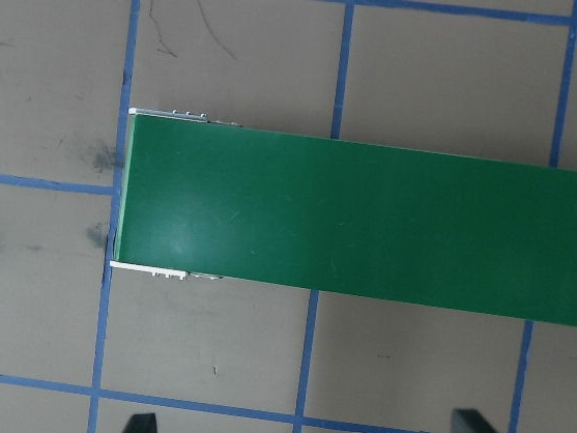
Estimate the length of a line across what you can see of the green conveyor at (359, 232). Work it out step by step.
Physical size ≈ 14.6 cm
Opposite edges: (351, 293), (371, 145)
Size in the image = √((371 - 351)² + (293 - 145)²) = 149 px
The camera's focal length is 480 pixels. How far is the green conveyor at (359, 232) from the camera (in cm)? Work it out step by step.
Depth = focal length · physical size / size in the image = 480 · 14.6 / 149 = 47.0 cm
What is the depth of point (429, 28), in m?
0.526
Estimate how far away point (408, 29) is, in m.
0.527
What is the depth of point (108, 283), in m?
0.557
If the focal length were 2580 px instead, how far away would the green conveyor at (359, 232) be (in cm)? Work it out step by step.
Depth = focal length · physical size / size in the image = 2580 · 14.6 / 149 = 252.8 cm
